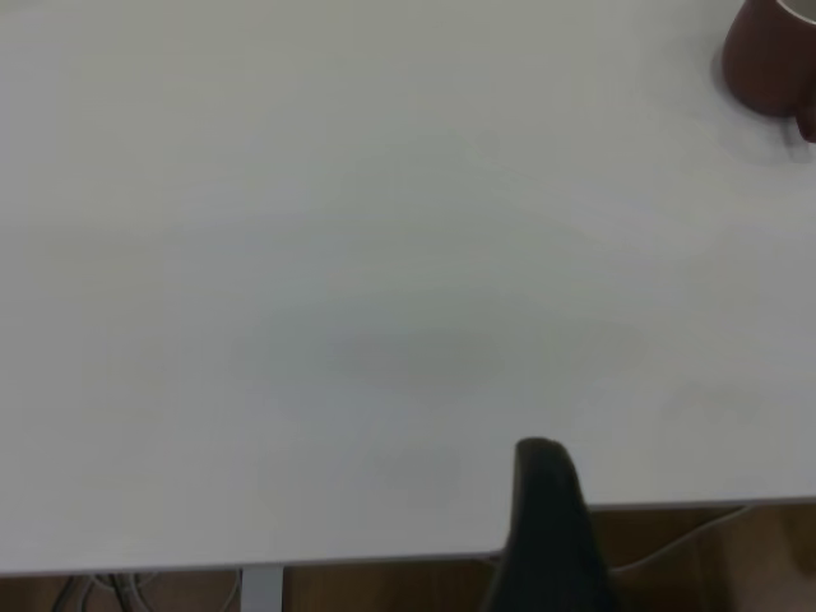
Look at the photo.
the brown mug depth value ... 54 centimeters.
